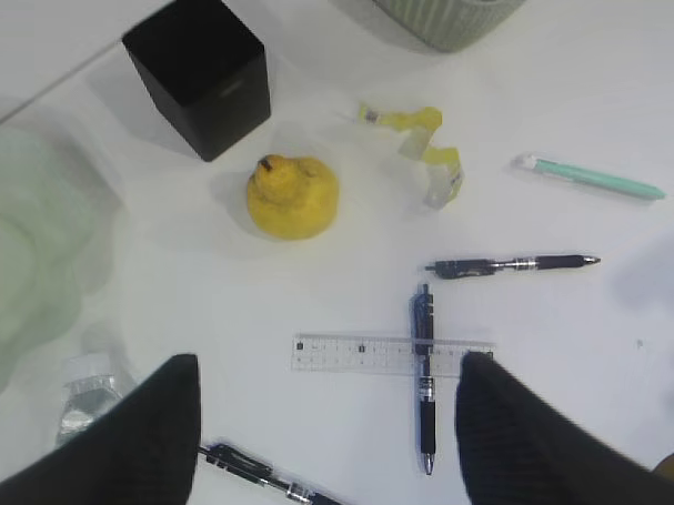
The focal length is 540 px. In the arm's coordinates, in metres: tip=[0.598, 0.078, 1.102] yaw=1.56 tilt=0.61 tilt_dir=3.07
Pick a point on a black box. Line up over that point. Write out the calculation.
Black box: at (199, 60)
Going straight down, the gripper lands at: (306, 384)
Gap right in the picture: about -0.079 m
Gap up in the picture: about 0.221 m
Picture right, in the arm's axes = (cos(yaw), sin(yaw)) = (cos(1.56), sin(1.56)) = (0.011, 1.000)
Picture up, in the arm's axes = (-sin(yaw), cos(yaw)) = (-1.000, 0.011)
Move = gap right * picture right + gap up * picture up = -0.079 * (0.011, 1.000) + 0.221 * (-1.000, 0.011) = (-0.222, -0.077) m
Goal = tip + move = (0.598, 0.078) + (-0.222, -0.077) = (0.376, 0.001) m
Distance to move = sqrt((-0.222)^2 + (-0.077)^2) = 0.235 m
Already lined up (within 0.02 m)? 0.235 >= 0.02, so no
